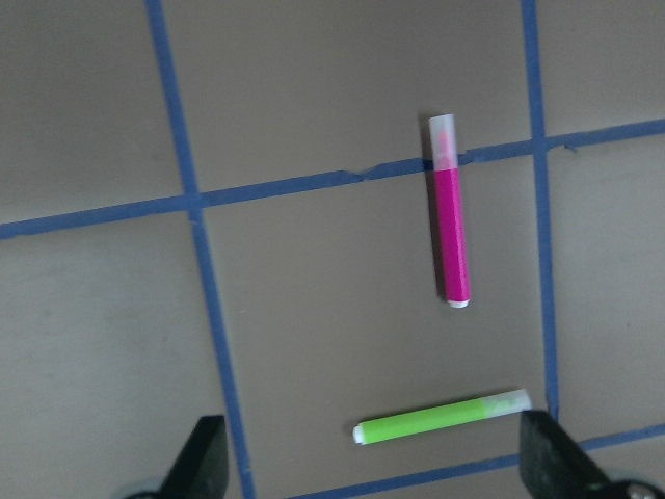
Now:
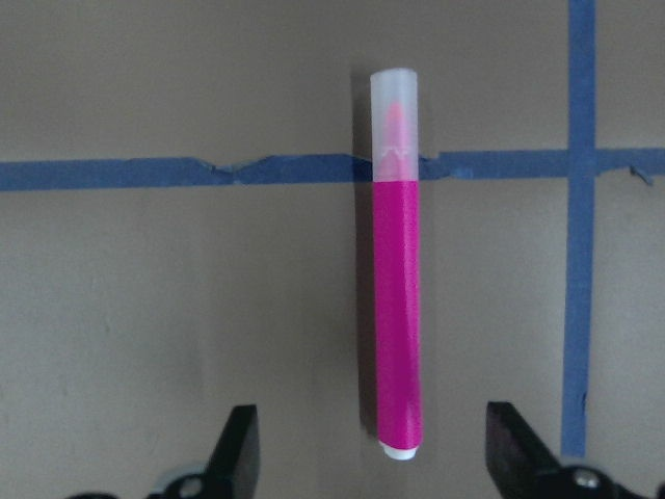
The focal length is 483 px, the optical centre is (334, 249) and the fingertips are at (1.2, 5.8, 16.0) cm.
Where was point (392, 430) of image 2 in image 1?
[454, 292]
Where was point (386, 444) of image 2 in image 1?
[451, 300]
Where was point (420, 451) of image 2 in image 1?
[470, 303]
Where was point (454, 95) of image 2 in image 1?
[471, 119]
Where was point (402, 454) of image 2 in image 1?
[461, 304]
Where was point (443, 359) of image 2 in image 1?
[476, 256]
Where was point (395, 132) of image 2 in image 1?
[444, 146]
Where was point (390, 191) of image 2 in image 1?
[444, 175]
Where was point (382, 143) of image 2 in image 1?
[438, 152]
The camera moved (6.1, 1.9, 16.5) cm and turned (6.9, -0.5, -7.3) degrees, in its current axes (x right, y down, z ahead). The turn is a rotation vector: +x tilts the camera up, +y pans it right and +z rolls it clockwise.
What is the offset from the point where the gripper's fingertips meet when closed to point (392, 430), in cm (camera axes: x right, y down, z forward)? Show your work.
In image 1: (454, 292)
Lens distortion: small
Without the rotation = (454, 292) rotated by (-6.9, 0.5, 7.3) degrees = (451, 367)
Shift in y = 367 - 430 = -63 px
Pixels from centre = 367 - 249 = 118 px
Depth = (focal length × move down - pixels from centre × move ahead) / shift = (483 × 1.9 - 118 × 16.5) / (-63) = (917.7 - 1947) / (-63) = -1029.3 / (-63) = 16.3 cm
Right of the camera = (x - centre x) × depth / focal length = (392 - 334) × 16.3 / 483 = 2.0 cm
Down from the camera = (y - centre y) × depth / focal length = (430 - 249) × 16.3 / 483 = 6.1 cm
From the fingertips = (right, down, depth) - fingertips = (2.0, 6.1, 16.3) - (1.2, 5.8, 16.0) = (0.8, 0.3, 0.3) cm
Would the fingertips close on that exact spot? yes
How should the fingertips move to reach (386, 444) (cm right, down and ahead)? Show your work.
In image 1: (451, 300)
Lens distortion: small
Without the rotation = (451, 300) rotated by (-6.9, 0.5, 7.3) degrees = (447, 375)
Shift in y = 375 - 444 = -69 px
Pixels from centre = 375 - 249 = 126 px
Depth = (focal length × move down - pixels from centre × move ahead) / shift = (483 × 1.9 - 126 × 16.5) / (-69) = (917.7 - 2079) / (-69) = -1161.3 / (-69) = 16.8 cm
Right of the camera = (x - centre x) × depth / focal length = (386 - 334) × 16.8 / 483 = 1.8 cm
Down from the camera = (y - centre y) × depth / focal length = (444 - 249) × 16.8 / 483 = 6.8 cm
From the fingertips = (right, down, depth) - fingertips = (1.8, 6.8, 16.8) - (1.2, 5.8, 16.0) = (0.6, 1.0, 0.8) cm
Would the fingertips close on that exact spot? maybe
